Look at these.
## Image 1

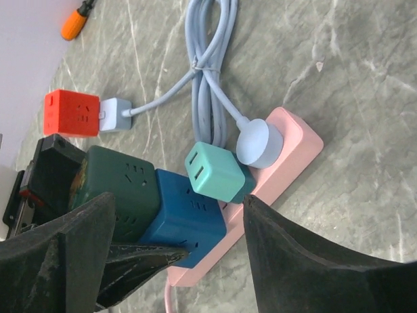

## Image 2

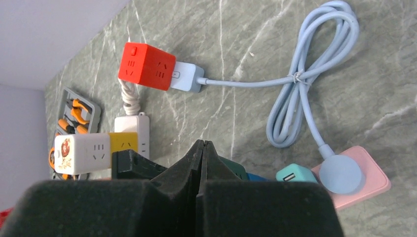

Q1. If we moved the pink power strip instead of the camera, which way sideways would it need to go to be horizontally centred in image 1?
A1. left

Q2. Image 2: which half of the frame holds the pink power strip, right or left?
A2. right

